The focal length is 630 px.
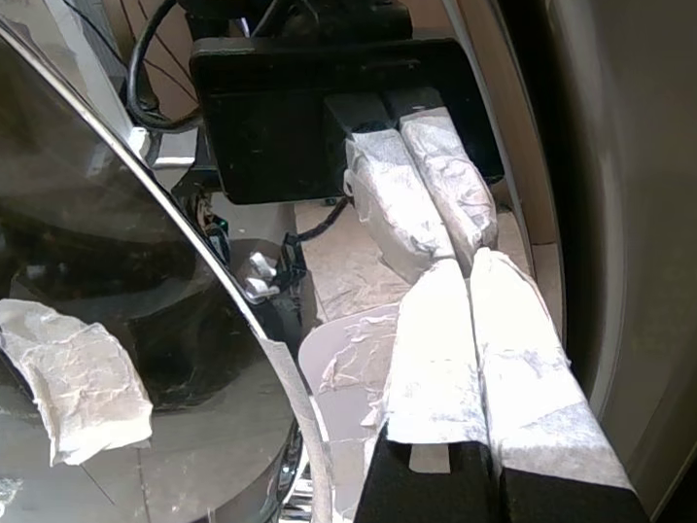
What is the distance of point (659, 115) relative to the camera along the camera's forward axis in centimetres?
13.1

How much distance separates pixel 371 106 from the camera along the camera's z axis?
169 mm

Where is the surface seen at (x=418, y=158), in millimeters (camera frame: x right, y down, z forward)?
(17, -25, 154)

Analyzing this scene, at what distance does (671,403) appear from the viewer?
0.22 metres

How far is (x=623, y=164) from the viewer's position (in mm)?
139

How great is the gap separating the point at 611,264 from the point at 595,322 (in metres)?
0.02

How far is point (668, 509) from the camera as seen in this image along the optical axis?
0.28 m

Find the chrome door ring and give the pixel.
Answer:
[298,398]

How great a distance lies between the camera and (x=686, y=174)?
144 millimetres

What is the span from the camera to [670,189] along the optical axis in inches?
5.74

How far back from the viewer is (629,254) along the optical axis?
159 mm

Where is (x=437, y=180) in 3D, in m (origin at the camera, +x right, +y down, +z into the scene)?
(0.021, -0.019, 0.147)
